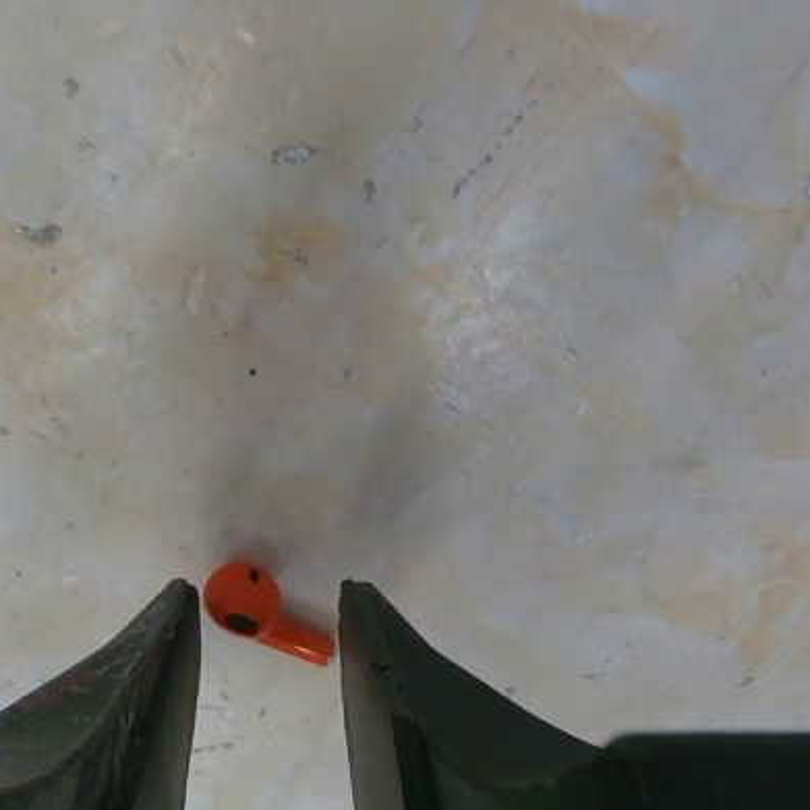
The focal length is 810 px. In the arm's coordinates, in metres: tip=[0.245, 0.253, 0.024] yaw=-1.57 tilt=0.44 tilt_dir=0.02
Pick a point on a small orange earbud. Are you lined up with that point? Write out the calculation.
Small orange earbud: at (241, 595)
Spot straight below the gripper: (274, 574)
Error right in the picture: about -0.006 m
Error up in the picture: about -0.002 m
Picture right, in the arm's axes = (cos(yaw), sin(yaw)) = (cos(-1.57), sin(-1.57)) = (0.001, -1.000)
Picture up, in the arm's axes = (-sin(yaw), cos(yaw)) = (1.000, 0.001)
Move = error right * picture right + error up * picture up = -0.006 * (0.001, -1.000) + (-0.002) * (1.000, 0.001) = (-0.002, 0.006) m
New position = tip + move = (0.245, 0.253) + (-0.002, 0.006) = (0.243, 0.259) m
Length of the move = sqrt((-0.002)^2 + 0.006^2) = 0.006 m
Lined up (within 0.02 m)? 0.006 < 0.02, so yes
